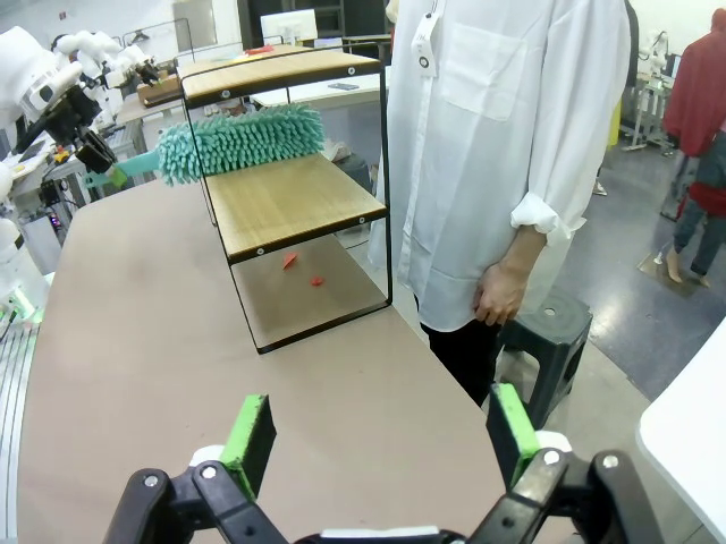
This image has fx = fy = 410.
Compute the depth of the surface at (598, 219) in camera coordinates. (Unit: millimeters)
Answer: 2391
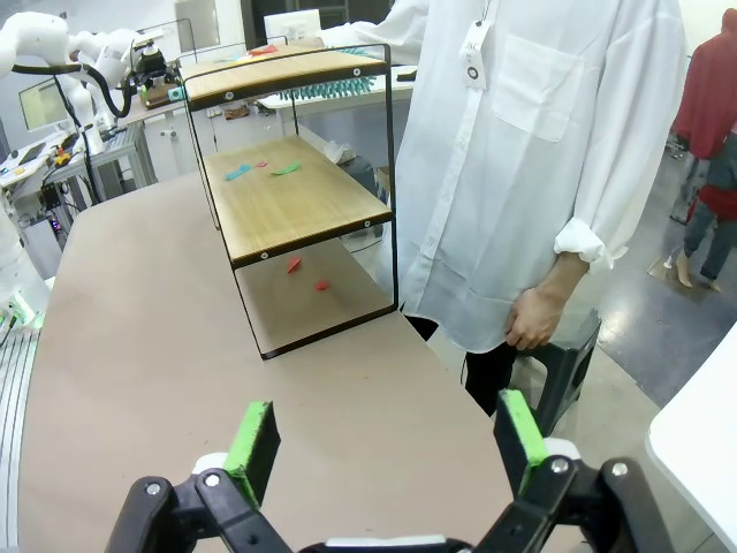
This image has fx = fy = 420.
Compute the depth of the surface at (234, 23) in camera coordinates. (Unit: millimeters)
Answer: 5408
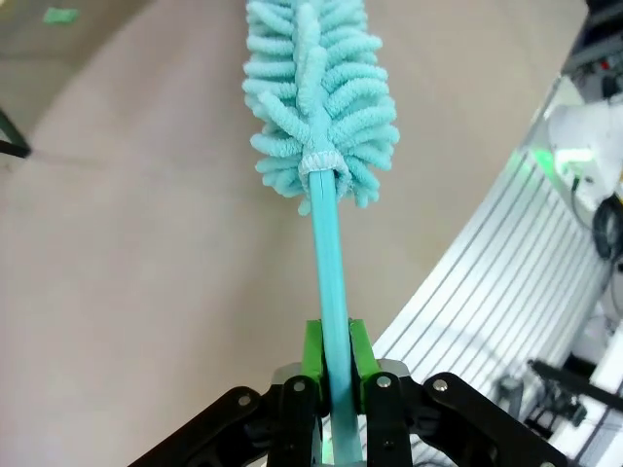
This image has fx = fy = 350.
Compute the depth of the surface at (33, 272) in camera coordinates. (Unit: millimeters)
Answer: 270
